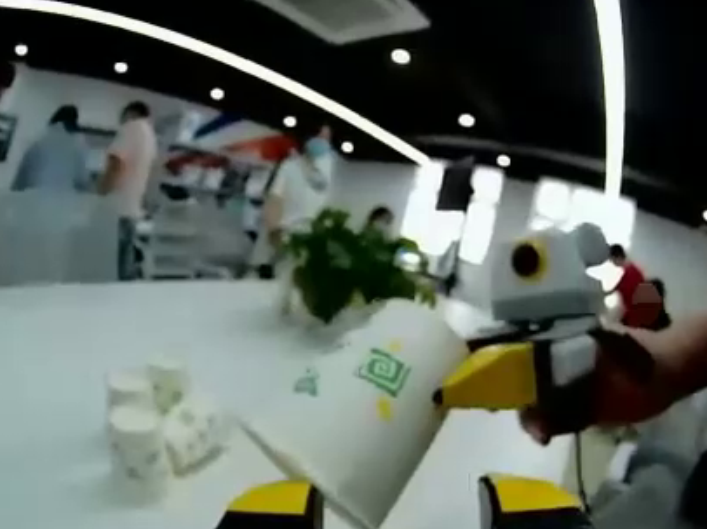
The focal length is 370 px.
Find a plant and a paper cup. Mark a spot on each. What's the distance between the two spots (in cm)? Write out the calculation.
Plant: at (345, 261), depth: about 78.1 cm
Paper cup: at (352, 425), depth: about 11.9 cm
Difference across the image: about 18.4 cm
Depth difference = 78.1 - 11.9 = 66.2 cm
Total distance = sqrt(difference across the image^2 + depth difference^2) = sqrt(18.4^2 + 66.2^2) = 68.7 cm
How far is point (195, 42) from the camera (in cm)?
238.7
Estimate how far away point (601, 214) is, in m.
4.39
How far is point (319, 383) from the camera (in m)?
0.13
